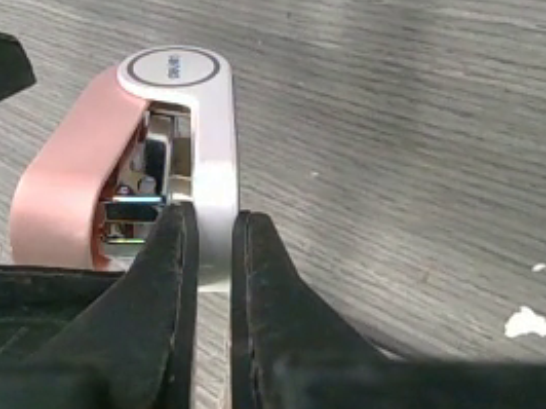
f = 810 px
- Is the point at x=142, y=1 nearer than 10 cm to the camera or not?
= No
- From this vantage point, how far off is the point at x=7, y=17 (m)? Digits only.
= 0.299
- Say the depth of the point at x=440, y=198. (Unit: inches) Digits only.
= 7.3
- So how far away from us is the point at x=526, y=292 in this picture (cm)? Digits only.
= 17.4
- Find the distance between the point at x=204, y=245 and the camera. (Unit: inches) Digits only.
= 5.5
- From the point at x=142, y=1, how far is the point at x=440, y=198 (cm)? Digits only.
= 11.6
